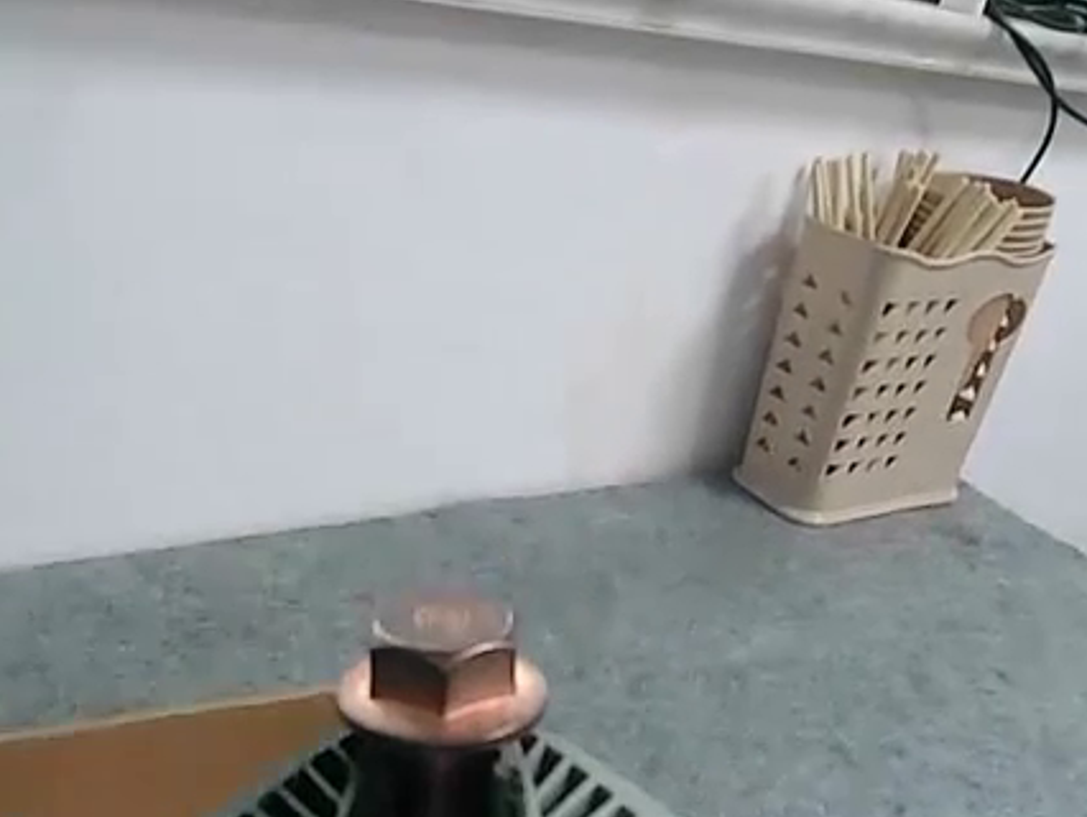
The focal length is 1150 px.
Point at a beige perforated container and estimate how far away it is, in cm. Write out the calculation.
Pixel: (894, 343)
Opposite edges: (852, 519), (921, 258)
Apparent size = sqrt((921 - 852)^2 + (519 - 258)^2) = 270 px
Physical size: about 15.1 cm
Depth = focal length * physical size / apparent size = 1150 * 15.1 / 270 = 64.3 cm
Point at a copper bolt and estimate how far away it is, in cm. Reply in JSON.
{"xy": [445, 693], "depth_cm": 11.2}
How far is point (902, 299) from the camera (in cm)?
59.2
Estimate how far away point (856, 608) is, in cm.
58.1
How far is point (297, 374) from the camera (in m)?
0.515
